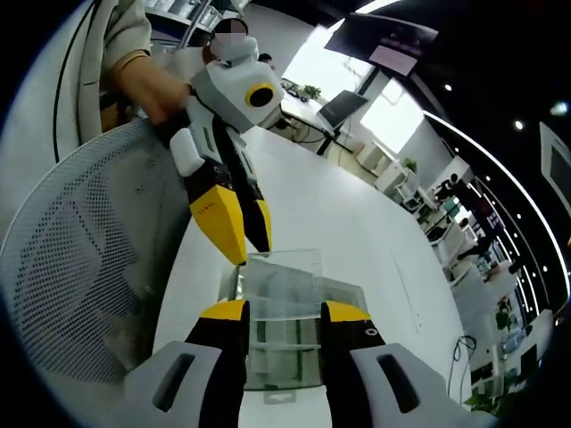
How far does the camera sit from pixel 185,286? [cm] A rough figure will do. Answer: 21 centimetres
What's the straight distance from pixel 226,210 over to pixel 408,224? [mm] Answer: 1069 millimetres
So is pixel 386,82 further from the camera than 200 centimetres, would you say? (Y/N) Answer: Y
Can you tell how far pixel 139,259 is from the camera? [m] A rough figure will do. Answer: 0.18 metres
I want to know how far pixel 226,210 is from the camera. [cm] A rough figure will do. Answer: 10 centimetres
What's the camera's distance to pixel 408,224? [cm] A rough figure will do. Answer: 90 centimetres
